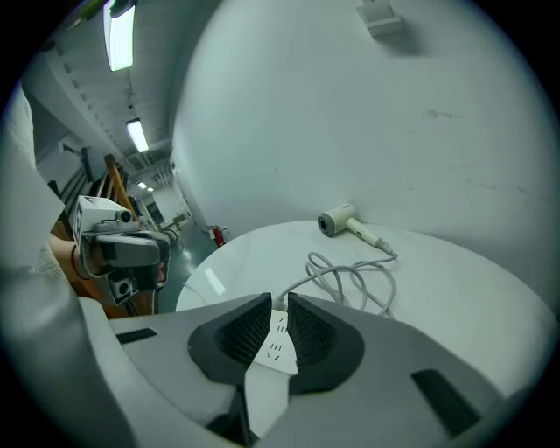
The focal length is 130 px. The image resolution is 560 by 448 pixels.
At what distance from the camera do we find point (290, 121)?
1.326 feet

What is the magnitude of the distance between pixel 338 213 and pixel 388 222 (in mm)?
168

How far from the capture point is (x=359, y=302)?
205mm

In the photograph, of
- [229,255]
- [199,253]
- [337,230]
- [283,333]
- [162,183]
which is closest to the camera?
[283,333]

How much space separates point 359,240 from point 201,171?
66.14 inches

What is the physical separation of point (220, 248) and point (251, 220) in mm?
506

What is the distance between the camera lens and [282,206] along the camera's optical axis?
2.204 feet

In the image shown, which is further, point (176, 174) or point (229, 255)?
point (176, 174)

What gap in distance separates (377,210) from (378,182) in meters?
0.088

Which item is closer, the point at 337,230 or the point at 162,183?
the point at 337,230

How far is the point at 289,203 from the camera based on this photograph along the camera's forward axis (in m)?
0.625

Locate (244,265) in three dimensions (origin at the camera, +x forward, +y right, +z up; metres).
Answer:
(0.399, -0.109, -0.124)

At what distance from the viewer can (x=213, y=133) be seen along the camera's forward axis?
0.811 meters

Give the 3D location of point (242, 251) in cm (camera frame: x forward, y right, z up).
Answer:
(47.1, -13.4, -9.3)

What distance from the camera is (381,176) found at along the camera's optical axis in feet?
0.996

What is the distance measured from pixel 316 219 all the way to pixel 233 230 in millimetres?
1135

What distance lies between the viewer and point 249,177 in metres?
0.757

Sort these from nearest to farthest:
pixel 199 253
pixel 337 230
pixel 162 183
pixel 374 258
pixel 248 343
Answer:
pixel 248 343 → pixel 374 258 → pixel 337 230 → pixel 199 253 → pixel 162 183

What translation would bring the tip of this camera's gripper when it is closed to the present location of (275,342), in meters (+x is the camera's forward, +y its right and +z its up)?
(0.060, 0.001, -0.129)

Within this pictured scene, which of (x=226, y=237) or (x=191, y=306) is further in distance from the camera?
(x=226, y=237)

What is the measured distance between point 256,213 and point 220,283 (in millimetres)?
604

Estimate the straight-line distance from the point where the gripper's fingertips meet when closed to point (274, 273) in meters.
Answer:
0.242

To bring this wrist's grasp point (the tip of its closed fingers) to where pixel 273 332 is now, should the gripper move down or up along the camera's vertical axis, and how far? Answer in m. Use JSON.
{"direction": "down", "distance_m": 0.121}

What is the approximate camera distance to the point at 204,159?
1162 millimetres

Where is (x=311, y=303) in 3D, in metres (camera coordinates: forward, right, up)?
(0.082, 0.022, -0.053)

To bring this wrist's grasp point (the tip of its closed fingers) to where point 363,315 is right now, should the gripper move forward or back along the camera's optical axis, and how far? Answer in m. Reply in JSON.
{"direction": "back", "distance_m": 0.046}

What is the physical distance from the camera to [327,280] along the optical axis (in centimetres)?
27.1
